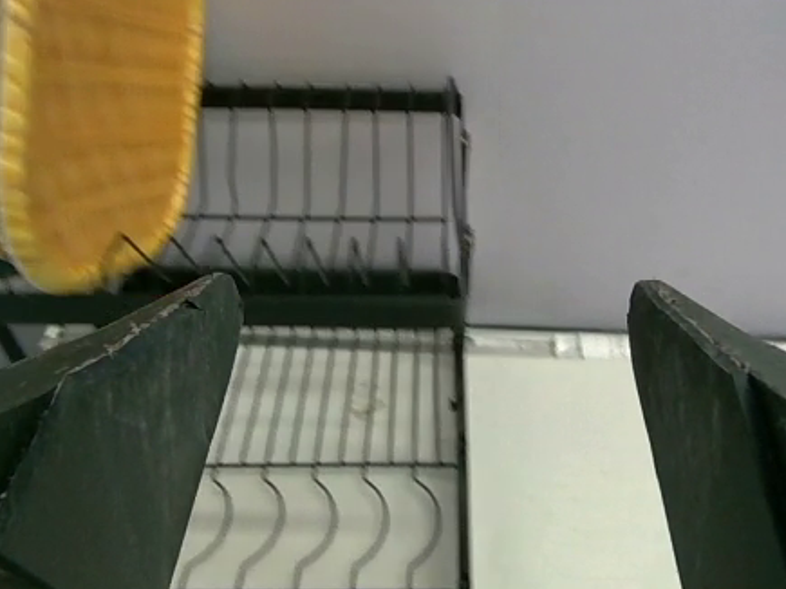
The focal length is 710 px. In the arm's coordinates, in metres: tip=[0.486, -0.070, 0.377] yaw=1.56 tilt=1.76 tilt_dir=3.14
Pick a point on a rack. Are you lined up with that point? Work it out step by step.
Rack: at (331, 523)
Spot straight below the gripper: below the image
Offset right in the image ≈ -0.059 m
Offset up in the image ≈ 0.126 m
Image right, in the arm's axes = (cos(yaw), sin(yaw)) = (cos(1.56), sin(1.56)) = (0.011, 1.000)
Image up, in the arm's axes = (-sin(yaw), cos(yaw)) = (-1.000, 0.011)
Move = offset right × image right + offset up × image up = -0.059 × (0.011, 1.000) + 0.126 × (-1.000, 0.011) = (-0.127, -0.058) m
Goal = tip + move = (0.486, -0.070) + (-0.127, -0.058) = (0.359, -0.128) m
Length of the move = √((-0.127)² + (-0.058)²) = 0.140 m
Lined up (within 0.02 m)? 0.140 ≥ 0.02, so no
